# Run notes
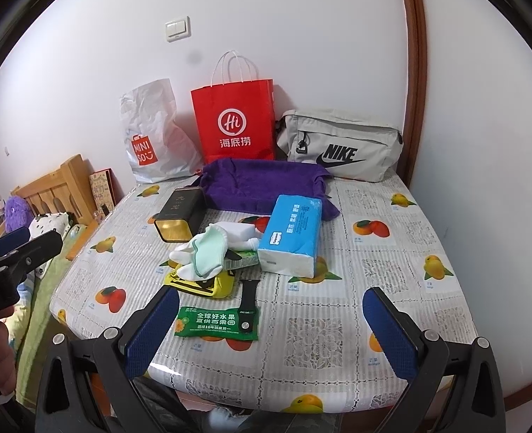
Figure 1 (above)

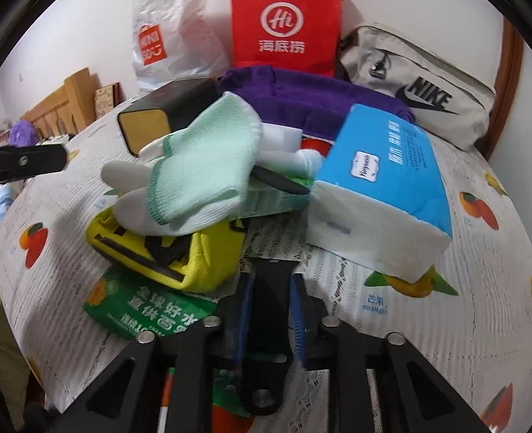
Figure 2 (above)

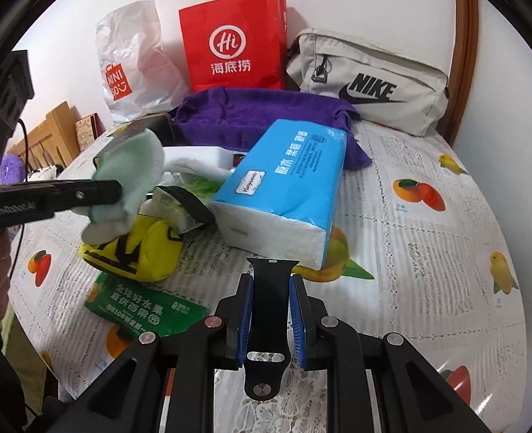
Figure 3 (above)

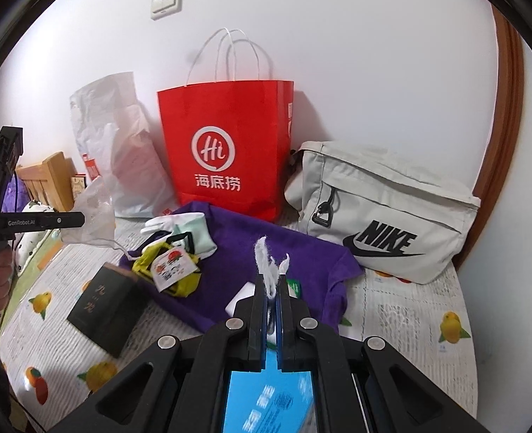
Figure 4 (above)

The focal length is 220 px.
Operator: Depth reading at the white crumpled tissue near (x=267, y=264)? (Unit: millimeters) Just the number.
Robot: 121
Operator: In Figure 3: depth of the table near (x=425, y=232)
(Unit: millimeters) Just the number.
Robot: 191
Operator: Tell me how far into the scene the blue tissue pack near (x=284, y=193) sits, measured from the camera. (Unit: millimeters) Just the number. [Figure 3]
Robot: 154
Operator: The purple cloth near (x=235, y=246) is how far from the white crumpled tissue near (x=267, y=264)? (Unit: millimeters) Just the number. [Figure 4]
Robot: 272
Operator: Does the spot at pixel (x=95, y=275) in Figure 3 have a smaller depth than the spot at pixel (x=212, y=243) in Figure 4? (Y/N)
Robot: Y.
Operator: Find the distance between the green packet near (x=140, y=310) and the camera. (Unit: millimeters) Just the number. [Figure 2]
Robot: 107
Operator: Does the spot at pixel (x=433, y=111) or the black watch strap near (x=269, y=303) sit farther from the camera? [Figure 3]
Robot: spot at pixel (x=433, y=111)
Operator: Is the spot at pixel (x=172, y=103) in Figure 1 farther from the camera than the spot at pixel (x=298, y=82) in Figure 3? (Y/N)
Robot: Y.
